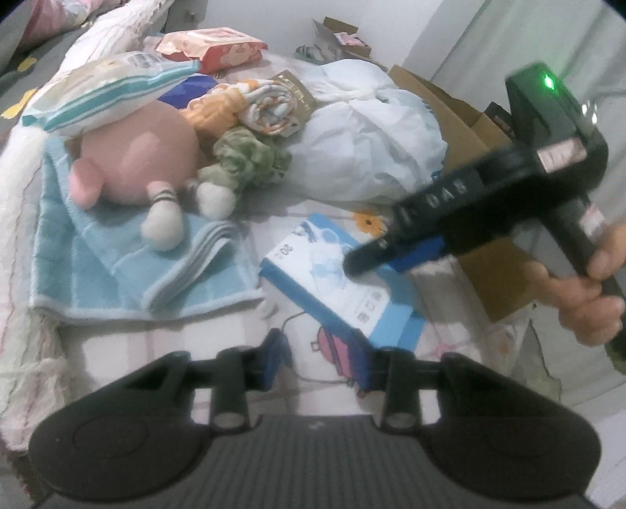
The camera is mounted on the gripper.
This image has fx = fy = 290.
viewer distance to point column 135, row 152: 14 cm
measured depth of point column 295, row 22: 140 cm
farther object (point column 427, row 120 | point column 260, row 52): point column 260, row 52
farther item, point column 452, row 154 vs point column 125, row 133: point column 452, row 154
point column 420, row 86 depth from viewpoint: 33 cm
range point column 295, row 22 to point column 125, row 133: 197 cm
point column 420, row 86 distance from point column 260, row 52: 31 cm
